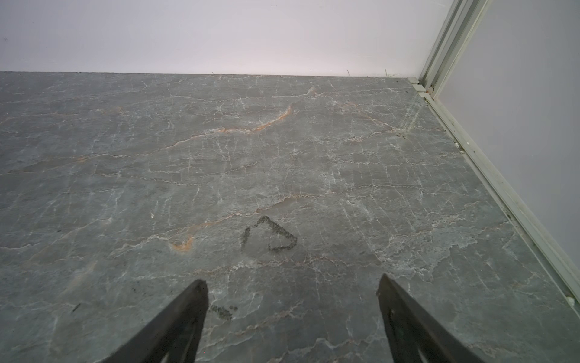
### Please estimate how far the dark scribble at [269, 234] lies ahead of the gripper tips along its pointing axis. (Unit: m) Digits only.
0.080

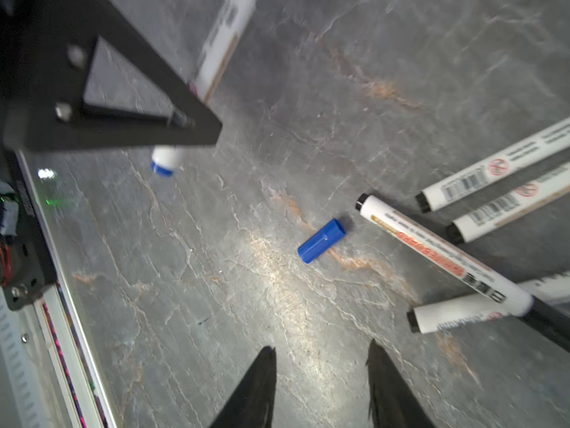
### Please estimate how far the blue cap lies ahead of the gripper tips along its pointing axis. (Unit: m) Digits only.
0.085

